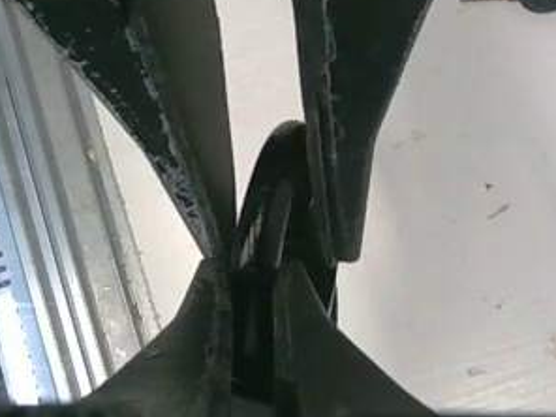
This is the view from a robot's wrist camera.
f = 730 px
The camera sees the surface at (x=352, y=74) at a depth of 10 centimeters.
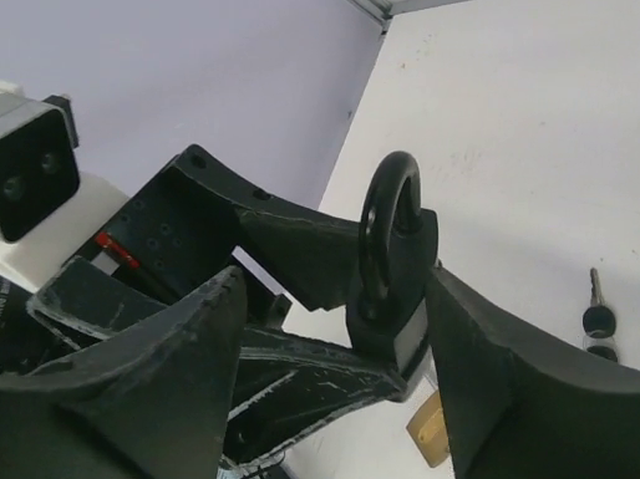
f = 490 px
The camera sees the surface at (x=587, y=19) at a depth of 50 centimeters.
